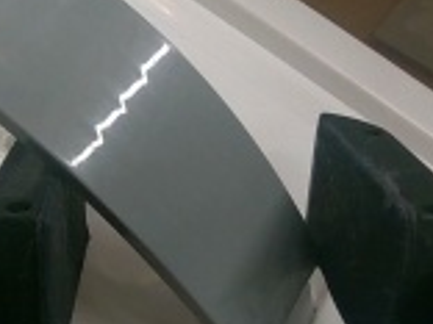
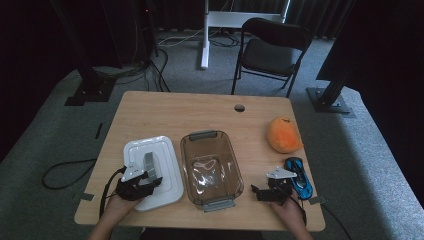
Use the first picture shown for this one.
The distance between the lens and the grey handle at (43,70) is 3.4 inches.
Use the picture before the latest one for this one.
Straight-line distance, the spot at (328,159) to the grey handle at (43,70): 1.9 inches.
